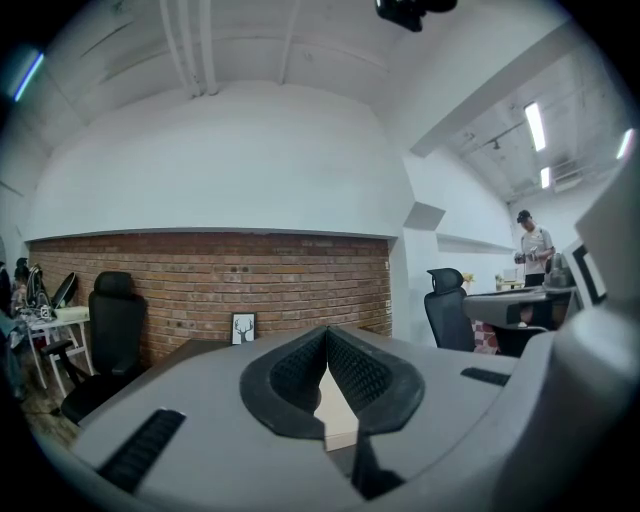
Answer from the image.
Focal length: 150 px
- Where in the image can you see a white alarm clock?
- This photo doesn't show any white alarm clock.
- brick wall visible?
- yes
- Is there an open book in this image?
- no
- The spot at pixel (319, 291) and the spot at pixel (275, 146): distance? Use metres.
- about 1.041 meters
